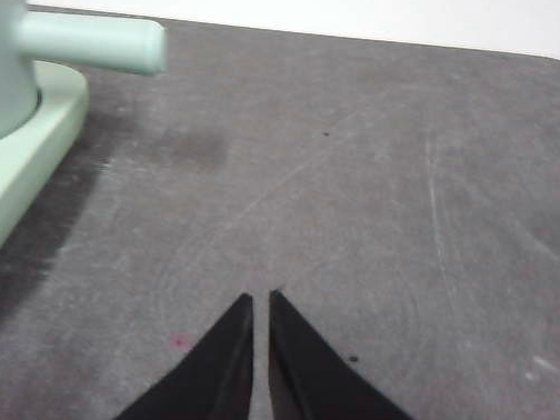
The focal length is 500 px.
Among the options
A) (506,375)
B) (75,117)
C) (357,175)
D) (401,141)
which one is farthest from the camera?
(401,141)

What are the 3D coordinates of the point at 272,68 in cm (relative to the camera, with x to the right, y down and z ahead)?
(-0.8, -16.4, 57.2)

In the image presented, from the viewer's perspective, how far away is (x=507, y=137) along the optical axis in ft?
1.631

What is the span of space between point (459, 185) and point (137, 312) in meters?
0.276

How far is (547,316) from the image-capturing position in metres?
0.307

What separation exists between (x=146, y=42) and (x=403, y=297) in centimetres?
21.0

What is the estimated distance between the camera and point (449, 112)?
0.526 meters

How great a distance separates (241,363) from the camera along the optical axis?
0.310 ft

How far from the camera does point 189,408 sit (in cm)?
7.5

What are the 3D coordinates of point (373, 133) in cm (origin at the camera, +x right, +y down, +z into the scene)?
(8.7, -7.1, 46.8)

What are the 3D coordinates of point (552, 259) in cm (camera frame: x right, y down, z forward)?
(18.5, 3.3, 35.2)

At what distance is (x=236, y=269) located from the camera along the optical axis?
0.304 meters

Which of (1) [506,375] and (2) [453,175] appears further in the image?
(2) [453,175]

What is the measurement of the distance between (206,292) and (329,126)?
0.240 metres

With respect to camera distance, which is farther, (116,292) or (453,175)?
(453,175)

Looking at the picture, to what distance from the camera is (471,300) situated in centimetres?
30.9

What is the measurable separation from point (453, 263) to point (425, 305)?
4.8 cm

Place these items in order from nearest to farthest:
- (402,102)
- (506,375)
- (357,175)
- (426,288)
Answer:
(506,375) → (426,288) → (357,175) → (402,102)

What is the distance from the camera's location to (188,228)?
329 millimetres

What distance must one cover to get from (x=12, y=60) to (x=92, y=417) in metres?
0.198

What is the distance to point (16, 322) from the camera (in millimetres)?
254

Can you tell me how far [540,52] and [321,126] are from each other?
1.407ft

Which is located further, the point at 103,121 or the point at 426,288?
the point at 103,121
